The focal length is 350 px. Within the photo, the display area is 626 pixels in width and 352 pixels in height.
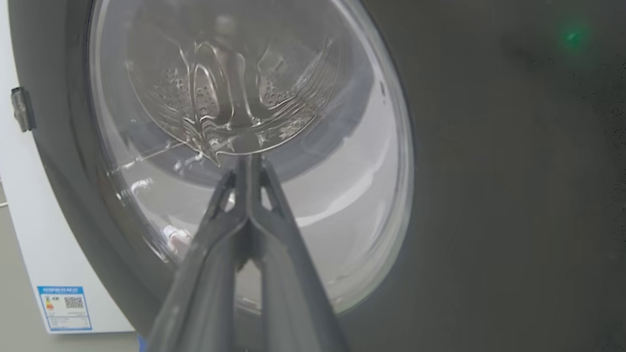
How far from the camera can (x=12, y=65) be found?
1.050ft

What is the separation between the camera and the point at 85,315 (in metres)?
0.540

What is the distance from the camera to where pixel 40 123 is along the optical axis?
0.315 m

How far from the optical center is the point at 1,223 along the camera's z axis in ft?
2.518

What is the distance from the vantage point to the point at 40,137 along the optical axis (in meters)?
0.327

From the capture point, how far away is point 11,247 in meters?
0.710
